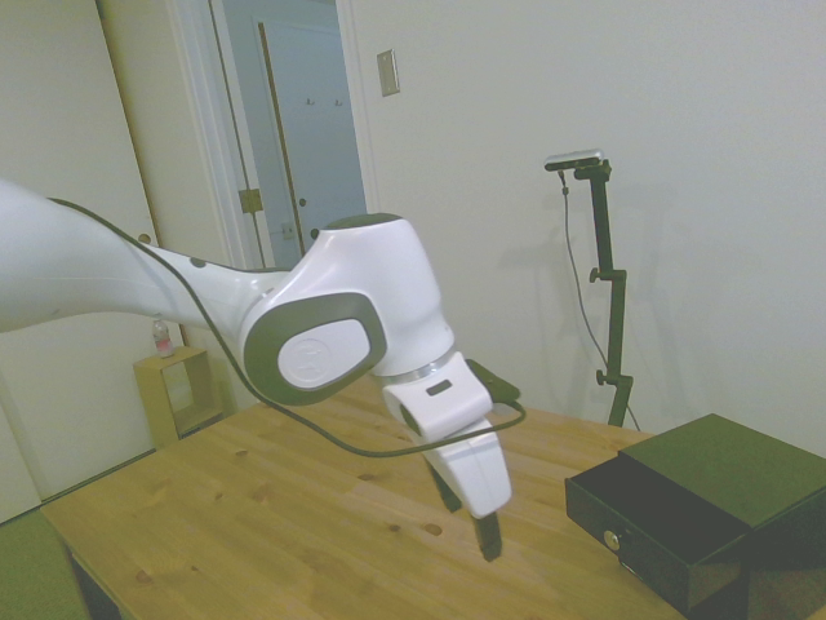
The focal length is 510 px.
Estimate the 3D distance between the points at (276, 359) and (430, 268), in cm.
14.6
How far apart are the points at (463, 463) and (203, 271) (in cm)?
28.4
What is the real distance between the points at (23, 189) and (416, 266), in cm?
27.3
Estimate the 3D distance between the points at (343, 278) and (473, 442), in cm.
16.5
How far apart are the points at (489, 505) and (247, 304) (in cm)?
27.3
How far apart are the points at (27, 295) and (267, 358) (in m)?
0.156
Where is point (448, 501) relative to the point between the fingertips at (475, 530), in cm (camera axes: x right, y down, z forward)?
-2.7, -1.9, 2.9
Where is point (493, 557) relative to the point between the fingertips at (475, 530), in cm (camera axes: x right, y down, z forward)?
1.2, 0.6, -4.6
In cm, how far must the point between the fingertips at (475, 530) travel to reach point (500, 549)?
4.9
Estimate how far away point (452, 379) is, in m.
0.429
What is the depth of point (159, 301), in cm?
44.4
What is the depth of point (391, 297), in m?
0.407
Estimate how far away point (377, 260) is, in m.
0.399
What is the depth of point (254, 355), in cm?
38.0
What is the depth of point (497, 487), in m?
0.409
